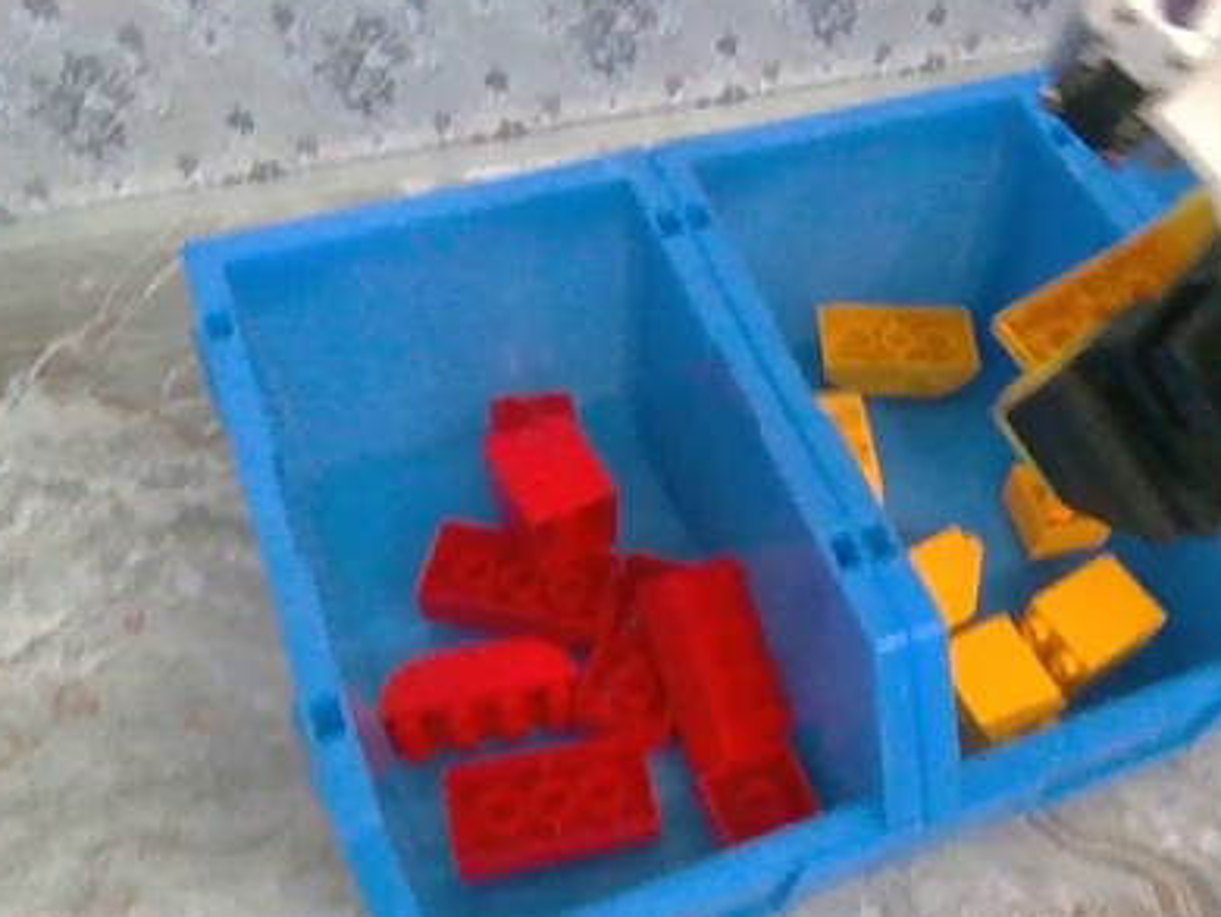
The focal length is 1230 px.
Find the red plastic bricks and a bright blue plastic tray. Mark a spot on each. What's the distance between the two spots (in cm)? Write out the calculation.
Red plastic bricks: pixel (549, 805), depth ≈ 38.8 cm
Bright blue plastic tray: pixel (386, 223), depth ≈ 38.5 cm
Offset in the image plane ≈ 19.0 cm
Depth offset = 38.8 − 38.5 = 0.3 cm
Total distance = √(offset in the image plane² + depth offset²) = √(19.0² + 0.3²) = 19.0 cm
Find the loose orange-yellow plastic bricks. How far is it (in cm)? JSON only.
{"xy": [1006, 677], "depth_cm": 41.4}
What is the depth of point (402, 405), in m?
0.45
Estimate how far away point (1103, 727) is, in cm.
38.3
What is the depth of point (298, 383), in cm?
41.9
